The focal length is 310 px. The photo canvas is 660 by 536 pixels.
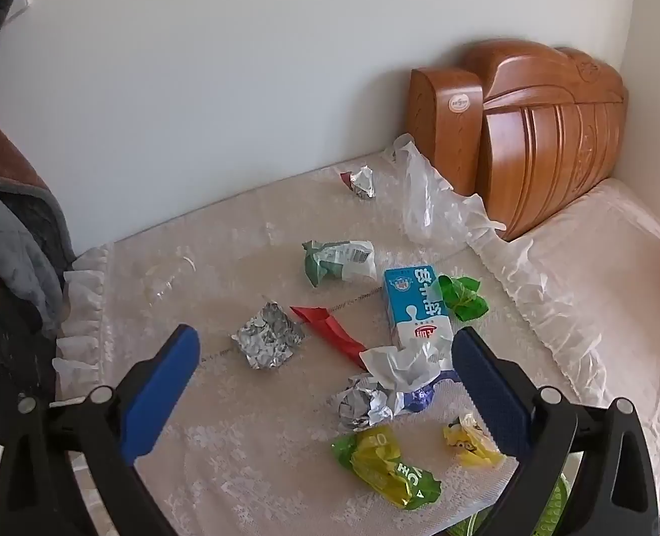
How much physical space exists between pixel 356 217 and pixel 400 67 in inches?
12.35

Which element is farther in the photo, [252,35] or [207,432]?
[252,35]

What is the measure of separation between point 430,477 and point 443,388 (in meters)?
0.107

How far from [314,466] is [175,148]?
0.499m

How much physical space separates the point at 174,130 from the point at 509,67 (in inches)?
26.44

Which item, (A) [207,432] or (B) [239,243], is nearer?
(A) [207,432]

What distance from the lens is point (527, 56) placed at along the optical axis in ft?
1.557

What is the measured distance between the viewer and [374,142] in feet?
1.963

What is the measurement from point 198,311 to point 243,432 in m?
0.179

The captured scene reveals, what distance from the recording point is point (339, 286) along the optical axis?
0.417 metres

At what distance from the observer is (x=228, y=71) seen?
1.282 ft

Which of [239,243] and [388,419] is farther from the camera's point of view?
[239,243]

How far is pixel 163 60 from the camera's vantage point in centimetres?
33.0

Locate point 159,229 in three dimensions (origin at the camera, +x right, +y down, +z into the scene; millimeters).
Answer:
(-312, -66, 502)

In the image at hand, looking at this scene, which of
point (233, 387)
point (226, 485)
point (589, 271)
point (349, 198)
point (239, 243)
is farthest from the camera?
point (589, 271)

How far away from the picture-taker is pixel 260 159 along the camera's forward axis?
1.722ft

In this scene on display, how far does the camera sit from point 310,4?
352 millimetres

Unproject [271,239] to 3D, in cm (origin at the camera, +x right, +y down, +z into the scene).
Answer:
(-9.1, -4.4, 47.4)

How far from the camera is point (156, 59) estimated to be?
0.323 meters

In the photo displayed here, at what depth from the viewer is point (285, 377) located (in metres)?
0.342

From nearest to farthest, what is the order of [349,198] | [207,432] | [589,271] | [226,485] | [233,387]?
1. [226,485]
2. [207,432]
3. [233,387]
4. [349,198]
5. [589,271]

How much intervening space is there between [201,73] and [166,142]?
5.00 inches

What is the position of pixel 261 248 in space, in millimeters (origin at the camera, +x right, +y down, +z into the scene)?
(-105, -29, 464)
